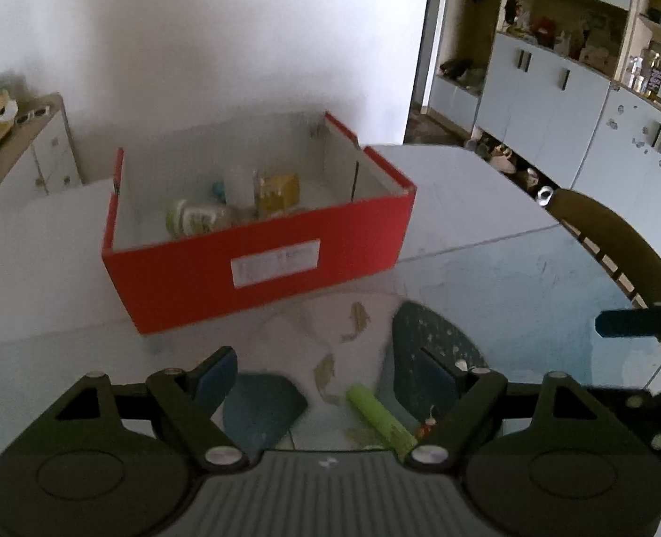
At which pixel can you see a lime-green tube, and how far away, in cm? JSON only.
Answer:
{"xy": [381, 420], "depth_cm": 24.7}

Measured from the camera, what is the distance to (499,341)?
32.0 cm

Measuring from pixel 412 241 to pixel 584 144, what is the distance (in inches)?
73.63

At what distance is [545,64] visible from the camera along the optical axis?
5.168ft

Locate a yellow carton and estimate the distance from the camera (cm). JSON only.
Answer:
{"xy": [277, 194], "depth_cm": 39.0}

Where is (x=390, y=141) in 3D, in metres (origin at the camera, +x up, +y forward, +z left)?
(0.521, 1.363, -0.248)

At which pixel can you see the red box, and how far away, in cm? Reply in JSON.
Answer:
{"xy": [256, 274], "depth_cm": 29.6}

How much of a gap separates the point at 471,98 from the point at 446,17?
76.1 centimetres

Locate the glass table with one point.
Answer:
[519,293]

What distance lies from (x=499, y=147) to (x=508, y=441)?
8.593ft

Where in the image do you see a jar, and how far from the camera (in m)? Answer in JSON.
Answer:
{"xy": [192, 219], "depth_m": 0.356}

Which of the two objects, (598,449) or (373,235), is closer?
(598,449)

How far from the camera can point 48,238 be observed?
14.64 inches

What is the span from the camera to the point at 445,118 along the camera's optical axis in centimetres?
264.2

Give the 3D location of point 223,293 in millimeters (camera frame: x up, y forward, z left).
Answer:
(-21, 294, 93)

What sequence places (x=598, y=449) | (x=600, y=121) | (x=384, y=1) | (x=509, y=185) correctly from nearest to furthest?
(x=598, y=449) < (x=509, y=185) < (x=384, y=1) < (x=600, y=121)

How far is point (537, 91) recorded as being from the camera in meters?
1.712

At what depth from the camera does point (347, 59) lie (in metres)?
1.058

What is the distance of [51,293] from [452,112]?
114.82 inches

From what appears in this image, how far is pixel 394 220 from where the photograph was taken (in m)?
0.319

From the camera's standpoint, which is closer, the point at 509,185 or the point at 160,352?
the point at 160,352

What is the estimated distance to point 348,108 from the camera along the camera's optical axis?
3.941 feet
